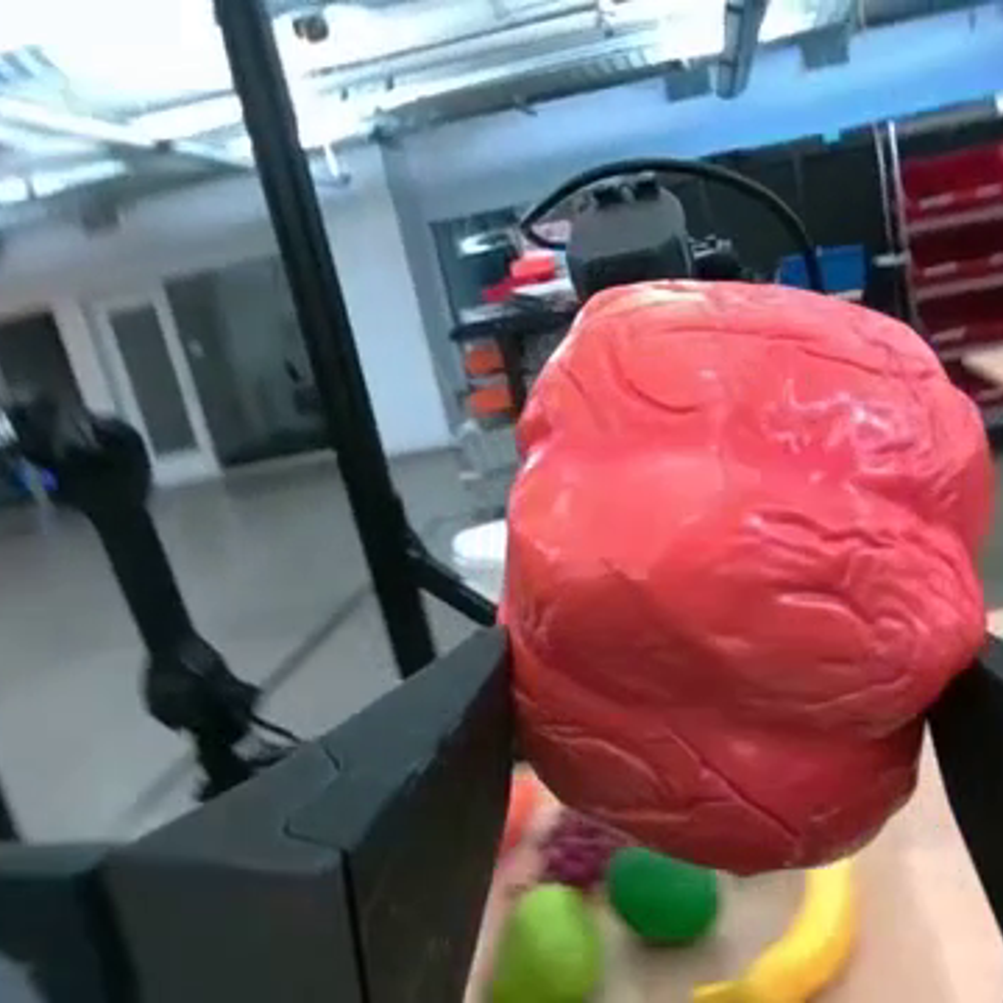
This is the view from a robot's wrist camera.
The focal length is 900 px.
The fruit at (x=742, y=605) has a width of 4.9 cm.
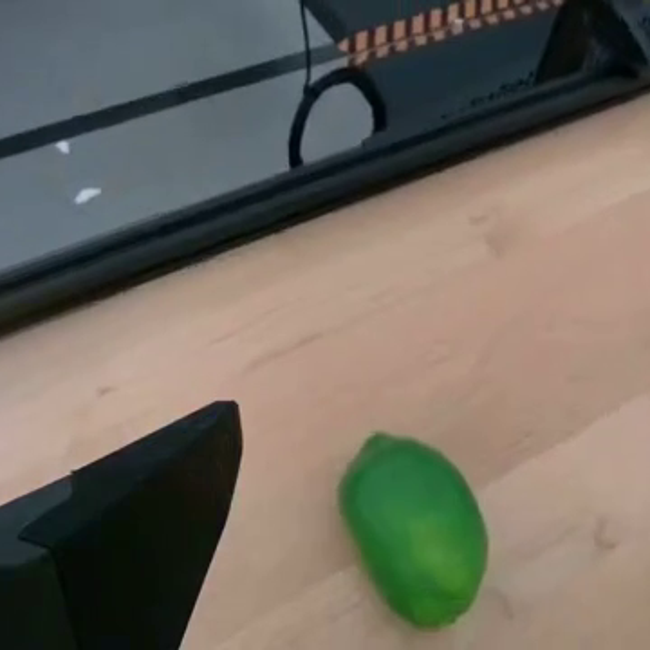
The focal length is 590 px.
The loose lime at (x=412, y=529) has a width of 4.3 cm.
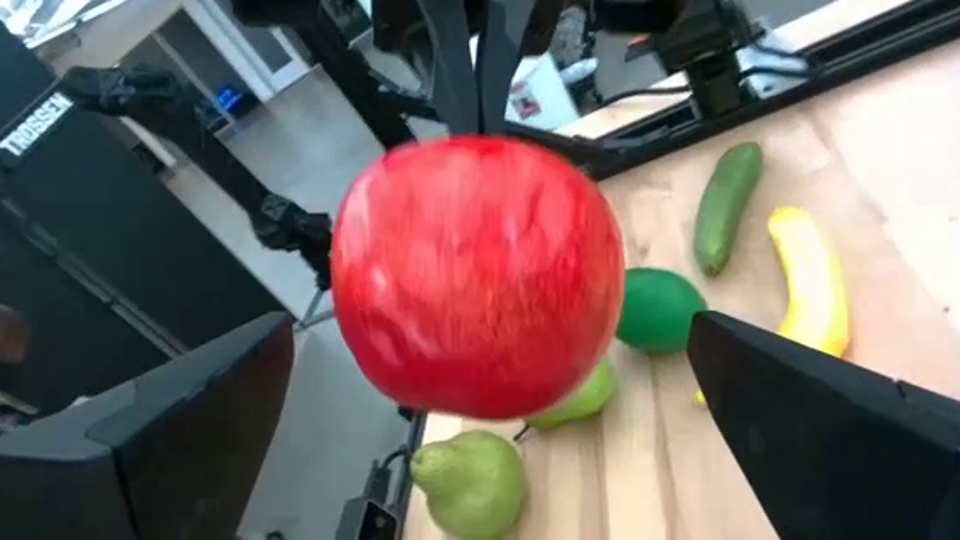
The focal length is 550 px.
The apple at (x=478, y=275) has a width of 6.9 cm.
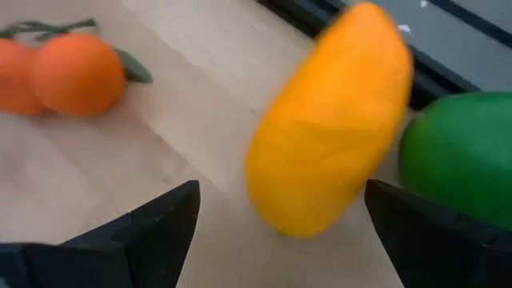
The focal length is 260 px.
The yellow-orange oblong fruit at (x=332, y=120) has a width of 5.2 cm.
